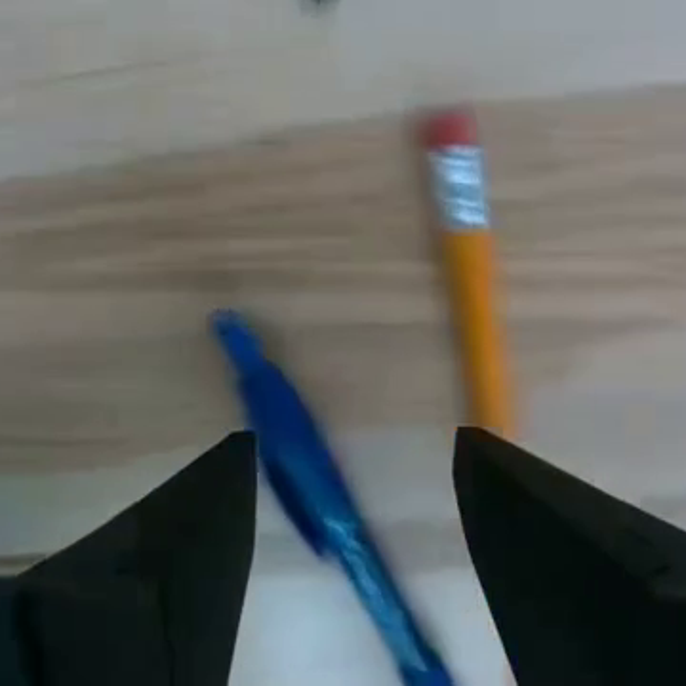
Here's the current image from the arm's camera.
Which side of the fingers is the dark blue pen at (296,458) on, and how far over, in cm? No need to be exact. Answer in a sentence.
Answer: To be in line with the dark blue pen at (296,458), the fingertips should slide 1 centimetre to the left.
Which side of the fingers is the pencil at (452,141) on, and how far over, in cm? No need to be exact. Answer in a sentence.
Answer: To be in line with the pencil at (452,141), the fingertips should slide 2 centimetres to the right.
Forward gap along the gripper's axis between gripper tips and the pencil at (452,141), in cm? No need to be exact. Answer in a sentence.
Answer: Depth-wise, along the approach, the pencil at (452,141) lies in front of the fingers by 2 centimetres.
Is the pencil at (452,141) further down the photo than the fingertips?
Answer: No.
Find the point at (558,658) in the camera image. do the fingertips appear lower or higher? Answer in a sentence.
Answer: In the camera image, the fingertips appear higher than the point at (558,658).
